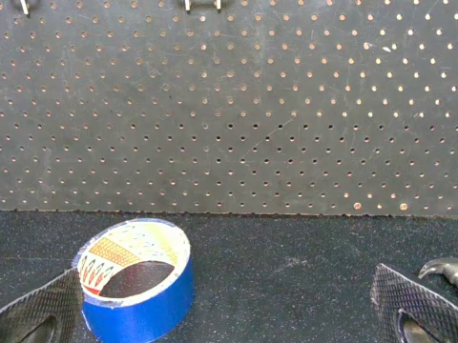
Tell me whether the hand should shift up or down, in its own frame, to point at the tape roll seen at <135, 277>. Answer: down
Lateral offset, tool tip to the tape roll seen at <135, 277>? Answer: left by 0.087 metres
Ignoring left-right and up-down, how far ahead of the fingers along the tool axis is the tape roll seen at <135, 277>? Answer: approx. 0.132 metres
